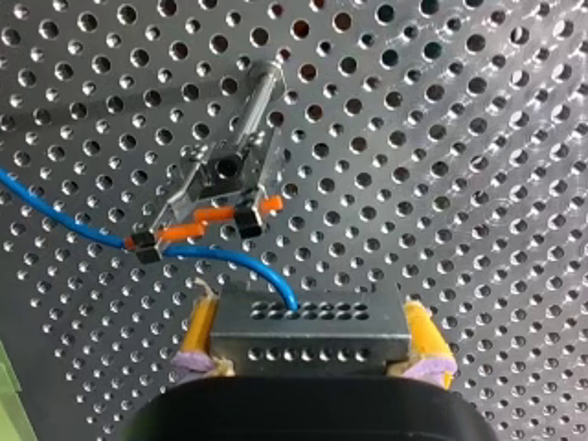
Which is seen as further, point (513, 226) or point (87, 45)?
point (513, 226)

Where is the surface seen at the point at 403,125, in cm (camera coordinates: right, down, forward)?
(5.6, -4.8, 28.2)

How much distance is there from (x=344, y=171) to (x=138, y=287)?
0.472 ft

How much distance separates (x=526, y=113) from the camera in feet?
0.91

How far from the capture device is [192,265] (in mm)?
326

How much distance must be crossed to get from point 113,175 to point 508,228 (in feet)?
0.72

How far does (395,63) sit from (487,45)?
1.70 inches

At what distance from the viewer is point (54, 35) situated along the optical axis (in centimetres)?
27.6

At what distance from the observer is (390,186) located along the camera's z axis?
0.975 ft

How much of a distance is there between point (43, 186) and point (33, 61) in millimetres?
68

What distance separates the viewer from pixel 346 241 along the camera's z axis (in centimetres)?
31.4

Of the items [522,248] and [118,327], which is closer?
[522,248]

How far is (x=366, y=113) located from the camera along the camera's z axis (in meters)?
0.28

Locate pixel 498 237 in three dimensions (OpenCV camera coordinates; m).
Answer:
(0.114, 0.010, 0.307)

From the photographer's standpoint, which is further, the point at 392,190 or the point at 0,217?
the point at 0,217

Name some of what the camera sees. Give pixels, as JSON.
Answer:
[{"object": "blue cable", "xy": [32, 197]}, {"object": "clip", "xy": [219, 197]}, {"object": "connector", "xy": [307, 322]}]

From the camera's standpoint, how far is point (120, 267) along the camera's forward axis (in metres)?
0.33

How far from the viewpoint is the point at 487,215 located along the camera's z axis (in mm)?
301
